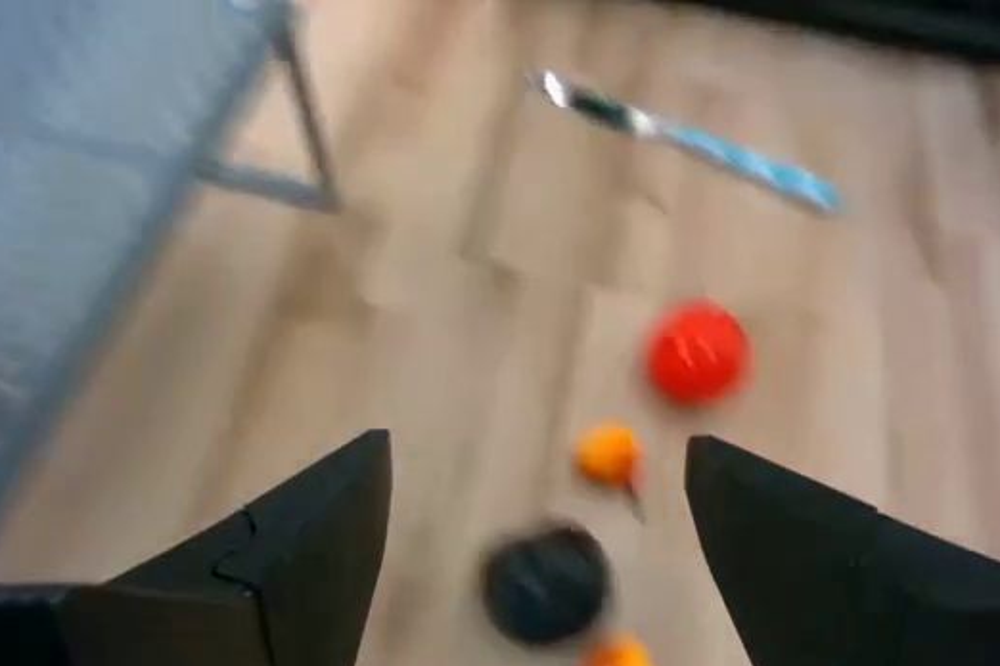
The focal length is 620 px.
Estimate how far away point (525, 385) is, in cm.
34.5
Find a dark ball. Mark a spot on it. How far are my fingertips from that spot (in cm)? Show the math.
Where the fingertips would meet: at (542, 458), depth ≈ 11.0 cm
Dark ball: at (545, 571), depth ≈ 25.1 cm
Ahead = object depth − fingertip depth = 25.1 − 11.0 = 14.1 cm
Right of the fingertips ≈ 1.4 cm
Down from the fingertips ≈ 7.0 cm
Total distance = √(ahead² + right² + down²) = √(14.1² + 1.4² + 7.0²) = 15.8 cm
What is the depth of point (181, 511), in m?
0.30
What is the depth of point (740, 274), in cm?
38.7
